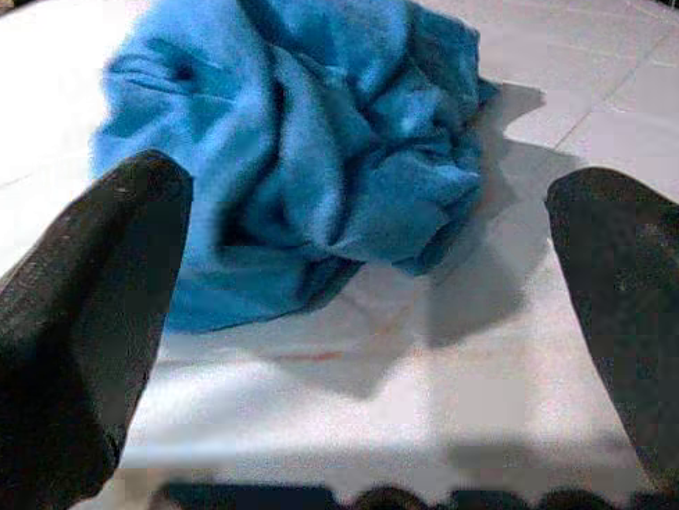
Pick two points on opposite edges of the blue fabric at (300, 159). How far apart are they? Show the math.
True span ≈ 15.0 cm
Opposite edges: (103, 125), (478, 191)
Span in the image = √((478 − 103)² + (191 − 125)²) = 381 px
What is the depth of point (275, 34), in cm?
21.6
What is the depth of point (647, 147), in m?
0.282
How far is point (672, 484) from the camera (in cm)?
6.9
